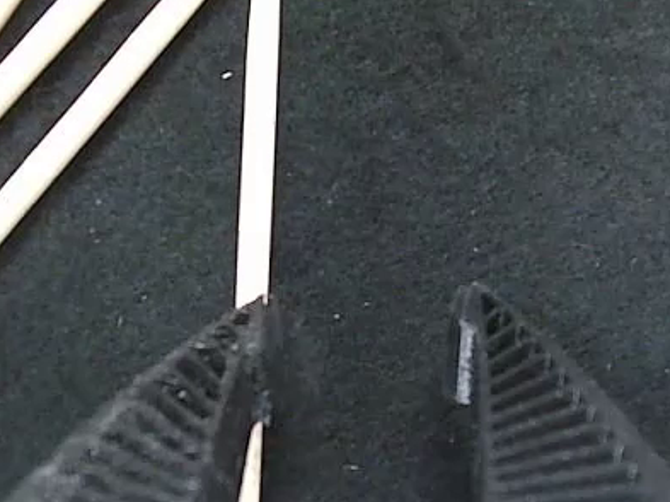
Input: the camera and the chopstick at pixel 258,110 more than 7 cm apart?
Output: yep
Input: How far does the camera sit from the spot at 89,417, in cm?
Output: 13.9 cm
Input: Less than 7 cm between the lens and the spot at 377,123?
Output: nope
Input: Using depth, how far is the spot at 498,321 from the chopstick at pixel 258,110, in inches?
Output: 2.2 in
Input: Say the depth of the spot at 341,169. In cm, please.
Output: 14.1 cm
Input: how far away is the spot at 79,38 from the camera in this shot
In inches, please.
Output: 5.6 in
